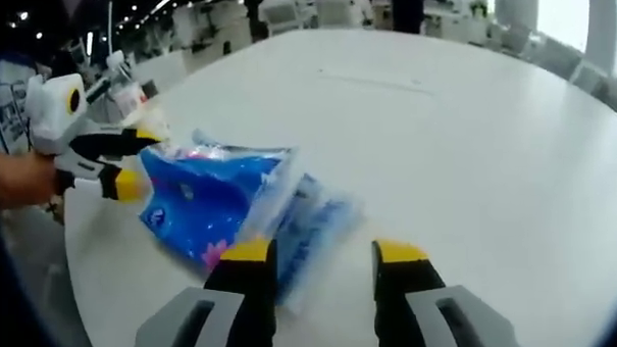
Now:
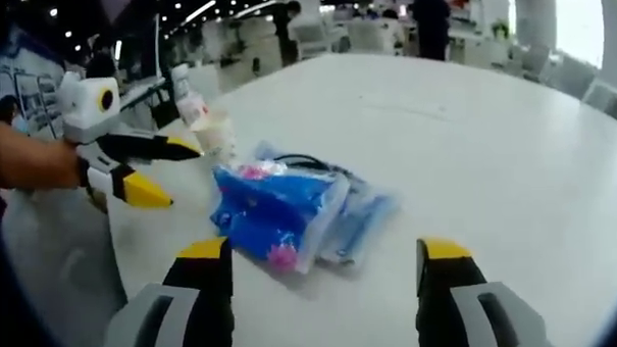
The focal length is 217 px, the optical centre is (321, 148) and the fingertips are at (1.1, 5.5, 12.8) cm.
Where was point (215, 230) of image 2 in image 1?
[148, 232]
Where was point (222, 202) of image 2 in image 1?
[154, 196]
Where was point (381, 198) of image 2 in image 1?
[335, 205]
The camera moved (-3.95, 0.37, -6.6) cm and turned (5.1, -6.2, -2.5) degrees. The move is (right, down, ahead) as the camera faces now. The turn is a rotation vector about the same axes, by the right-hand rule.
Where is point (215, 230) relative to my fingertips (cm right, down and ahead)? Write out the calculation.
Same point in image 1: (148, 232)
Lens distortion: too large to triangulate
Depth by eye: about 22.9 cm
Right of the camera: about -13.0 cm
Down from the camera: about 10.1 cm
Offset = (right, down, depth) - fingertips = (-13.0, 10.1, 22.9) - (1.1, 5.5, 12.8) = (-14.1, 4.6, 10.1) cm
Would the fingertips close on that exact spot? no
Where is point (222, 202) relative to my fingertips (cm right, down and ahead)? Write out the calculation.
Same point in image 1: (154, 196)
Lens distortion: too large to triangulate
Depth by eye: about 22.4 cm
Right of the camera: about -11.3 cm
Down from the camera: about 6.2 cm
Offset = (right, down, depth) - fingertips = (-11.3, 6.2, 22.4) - (1.1, 5.5, 12.8) = (-12.4, 0.7, 9.6) cm
Would the fingertips close on that exact spot? no
